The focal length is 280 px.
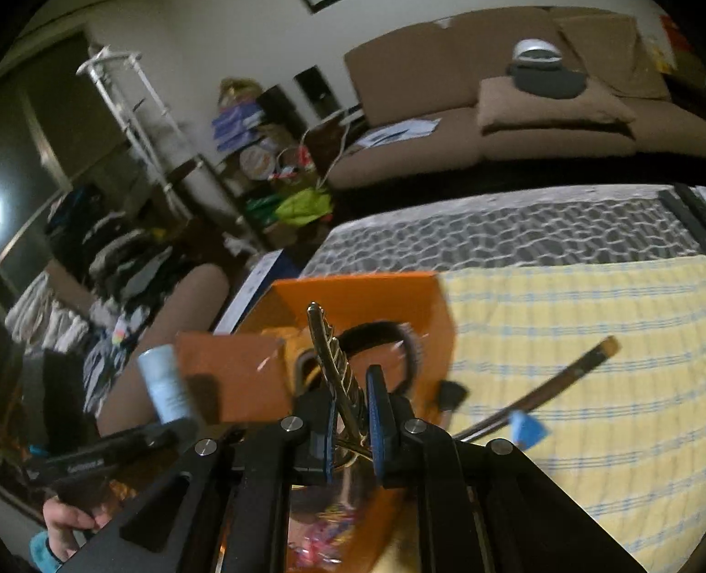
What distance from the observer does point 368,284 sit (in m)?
0.296

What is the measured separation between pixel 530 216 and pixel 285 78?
174.3 cm

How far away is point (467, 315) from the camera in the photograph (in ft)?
1.017

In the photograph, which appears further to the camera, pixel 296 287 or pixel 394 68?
pixel 394 68

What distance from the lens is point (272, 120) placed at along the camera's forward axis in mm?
1485

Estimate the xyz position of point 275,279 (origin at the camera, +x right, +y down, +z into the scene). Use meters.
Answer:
(-0.272, -0.026, 0.961)

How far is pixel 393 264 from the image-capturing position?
447 millimetres

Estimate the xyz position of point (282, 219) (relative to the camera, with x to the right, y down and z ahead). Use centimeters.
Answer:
(-35.3, -34.0, 136.2)

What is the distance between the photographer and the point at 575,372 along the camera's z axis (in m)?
0.200

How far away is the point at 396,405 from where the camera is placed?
0.091 m

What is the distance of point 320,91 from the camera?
141.3cm

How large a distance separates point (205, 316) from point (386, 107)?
1.322m

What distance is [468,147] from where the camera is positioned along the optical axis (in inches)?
31.08

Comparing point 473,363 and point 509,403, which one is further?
point 473,363

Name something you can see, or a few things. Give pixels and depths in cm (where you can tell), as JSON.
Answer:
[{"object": "yellow checked cloth", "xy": [610, 304]}, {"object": "black hair band", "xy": [372, 331]}, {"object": "spray can", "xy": [164, 386]}, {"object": "long makeup brush", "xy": [555, 391], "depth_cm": 20.0}]

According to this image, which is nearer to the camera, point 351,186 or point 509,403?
point 509,403

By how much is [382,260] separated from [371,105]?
1.275 meters

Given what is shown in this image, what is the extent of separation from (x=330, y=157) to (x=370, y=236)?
72.6 centimetres
